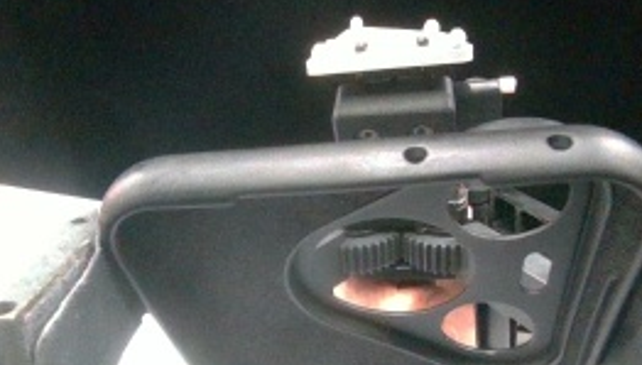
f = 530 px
Point 618,275 lies at a distance from the black phone case at 275,307 of about 49 mm.
The black phone case at 275,307 sits 82 mm from the camera.
In camera coordinates, point 295,214 has a depth of 77 mm.
